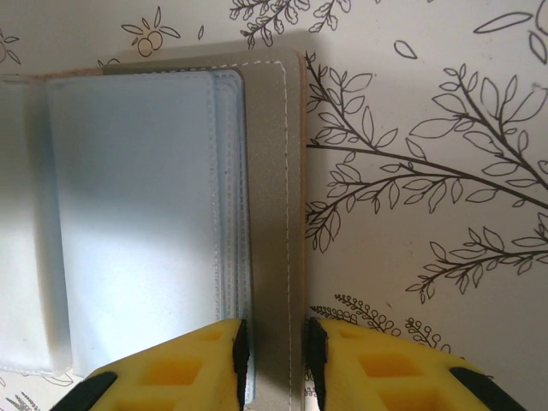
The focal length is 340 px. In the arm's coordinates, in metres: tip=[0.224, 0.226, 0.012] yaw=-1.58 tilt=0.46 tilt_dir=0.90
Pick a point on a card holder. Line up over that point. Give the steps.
Card holder: pixel (267, 171)
Where the gripper would land: (280, 332)
Gap right in the picture ≈ 0.000 m
Gap up in the picture ≈ 0.045 m
Picture right, in the arm's axes = (cos(yaw), sin(yaw)) = (cos(-1.58), sin(-1.58)) = (-0.009, -1.000)
Picture up, in the arm's axes = (-sin(yaw), cos(yaw)) = (1.000, -0.009)
Move = gap right × picture right + gap up × picture up = 0.000 × (-0.009, -1.000) + 0.045 × (1.000, -0.009) = (0.045, 0.000) m
Target = tip + move = (0.224, 0.226) + (0.045, 0.000) = (0.269, 0.226) m
Distance to move = √(0.045² + 0.000²) = 0.045 m
Lined up before moving (within 0.02 m)? 0.045 ≥ 0.02, so no
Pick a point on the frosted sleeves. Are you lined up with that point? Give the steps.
Frosted sleeves: pixel (137, 205)
Where the gripper would land: (280, 332)
Gap right in the picture ≈ -0.037 m
Gap up in the picture ≈ 0.037 m
Picture right, in the arm's axes = (cos(yaw), sin(yaw)) = (cos(-1.58), sin(-1.58)) = (-0.009, -1.000)
Picture up, in the arm's axes = (-sin(yaw), cos(yaw)) = (1.000, -0.009)
Move = gap right × picture right + gap up × picture up = -0.037 × (-0.009, -1.000) + 0.037 × (1.000, -0.009) = (0.037, 0.037) m
Target = tip + move = (0.224, 0.226) + (0.037, 0.037) = (0.261, 0.263) m
Distance to move = √(0.037² + 0.037²) = 0.052 m
Lined up (within 0.02 m)? 0.052 ≥ 0.02, so no
